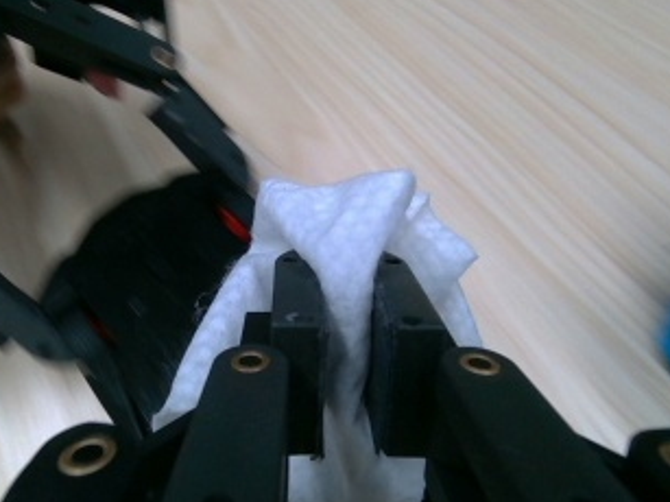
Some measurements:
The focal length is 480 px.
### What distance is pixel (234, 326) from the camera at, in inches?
3.6

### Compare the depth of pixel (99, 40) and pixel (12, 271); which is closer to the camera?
pixel (99, 40)

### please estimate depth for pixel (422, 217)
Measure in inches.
4.3

